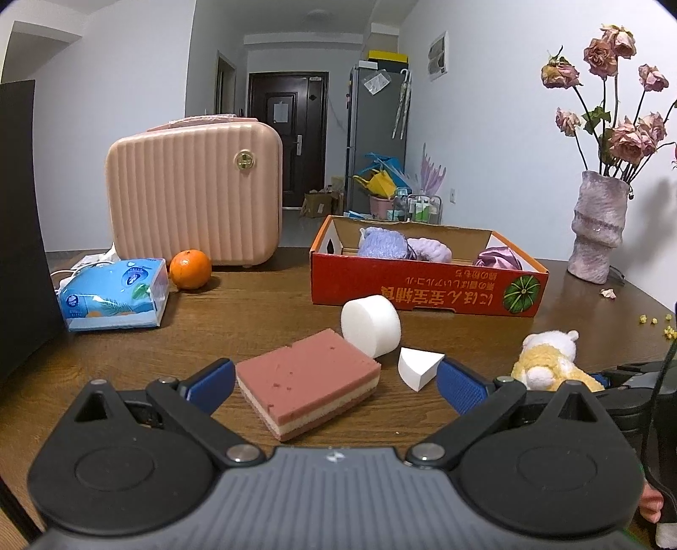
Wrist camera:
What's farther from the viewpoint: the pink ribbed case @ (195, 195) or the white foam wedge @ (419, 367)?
the pink ribbed case

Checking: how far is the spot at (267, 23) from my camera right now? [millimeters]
2991 mm

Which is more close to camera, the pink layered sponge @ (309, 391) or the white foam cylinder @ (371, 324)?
the pink layered sponge

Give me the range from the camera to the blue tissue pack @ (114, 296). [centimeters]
30.0 cm

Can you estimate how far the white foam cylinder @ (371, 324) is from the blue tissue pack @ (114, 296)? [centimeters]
28.8 cm

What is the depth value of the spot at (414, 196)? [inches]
78.6 in

